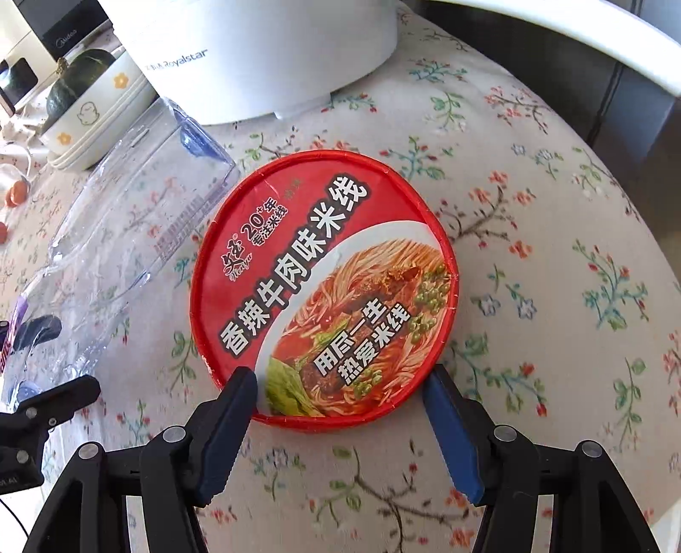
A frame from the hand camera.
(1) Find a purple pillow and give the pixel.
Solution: Can't see any purple pillow
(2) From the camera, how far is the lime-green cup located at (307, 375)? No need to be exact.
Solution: Not in the image
(3) how far apart the point at (265, 407) and the red noodle cup located at (328, 294)
No need to be exact.
Solution: 5 cm
(4) I'd like the distance from the camera to the point at (193, 48). No need to be exact.
Solution: 12 cm
(5) Estimate how far from the lens the point at (408, 276) is. No need to be exact.
Solution: 11 cm
